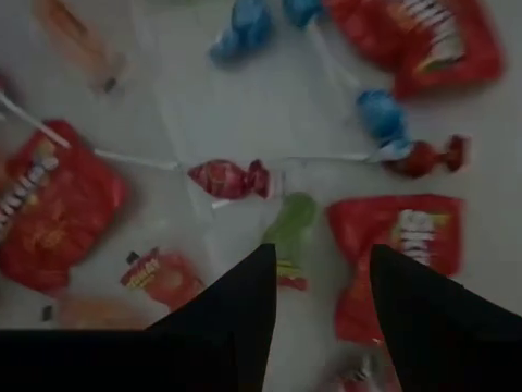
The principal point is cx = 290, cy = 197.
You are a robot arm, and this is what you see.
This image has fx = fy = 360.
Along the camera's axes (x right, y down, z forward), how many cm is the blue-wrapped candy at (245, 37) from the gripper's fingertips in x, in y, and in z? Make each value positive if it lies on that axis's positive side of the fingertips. (-3.6, -10.2, 7.5)
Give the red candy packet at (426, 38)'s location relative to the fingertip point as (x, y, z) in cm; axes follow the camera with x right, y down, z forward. (5.4, -9.5, 6.0)
